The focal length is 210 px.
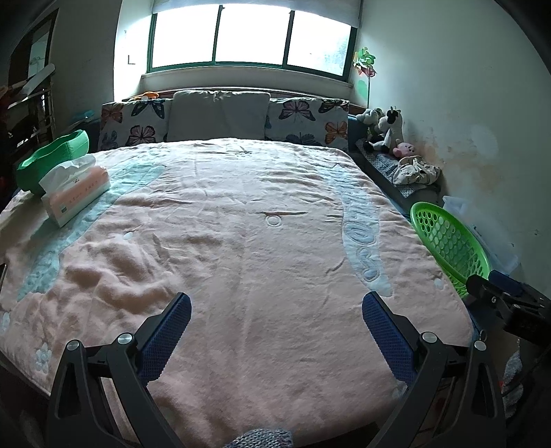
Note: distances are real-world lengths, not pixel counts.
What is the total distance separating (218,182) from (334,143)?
108.5 centimetres

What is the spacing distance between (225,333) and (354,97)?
2185 millimetres

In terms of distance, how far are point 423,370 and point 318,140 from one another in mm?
1325

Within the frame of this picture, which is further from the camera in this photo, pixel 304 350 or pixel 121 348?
pixel 304 350

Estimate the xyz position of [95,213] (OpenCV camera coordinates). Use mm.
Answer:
(-337, -25, 292)

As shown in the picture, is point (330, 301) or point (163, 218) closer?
point (330, 301)

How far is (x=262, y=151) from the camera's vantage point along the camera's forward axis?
1.843ft

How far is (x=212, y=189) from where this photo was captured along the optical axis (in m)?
0.375

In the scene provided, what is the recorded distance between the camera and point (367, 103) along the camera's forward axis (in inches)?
59.58

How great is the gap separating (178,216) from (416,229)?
0.429 metres

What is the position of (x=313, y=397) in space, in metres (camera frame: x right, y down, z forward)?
(0.034, 0.151, 0.138)

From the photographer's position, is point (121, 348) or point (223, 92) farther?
point (223, 92)

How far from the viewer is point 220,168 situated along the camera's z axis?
451 mm

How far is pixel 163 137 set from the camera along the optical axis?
106.9cm

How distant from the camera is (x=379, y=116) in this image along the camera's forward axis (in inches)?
50.09

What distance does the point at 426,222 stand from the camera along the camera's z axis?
473 mm

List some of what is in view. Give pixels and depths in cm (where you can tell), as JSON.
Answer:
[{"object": "tissue box", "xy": [75, 191]}, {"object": "crumpled cloth", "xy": [416, 169], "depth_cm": 94.2}, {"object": "basket", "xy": [448, 241], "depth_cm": 45.2}, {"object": "blanket", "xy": [240, 224], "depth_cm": 30.8}, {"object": "green bowl-like tub", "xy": [51, 154]}]

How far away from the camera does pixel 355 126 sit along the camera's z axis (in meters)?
1.342
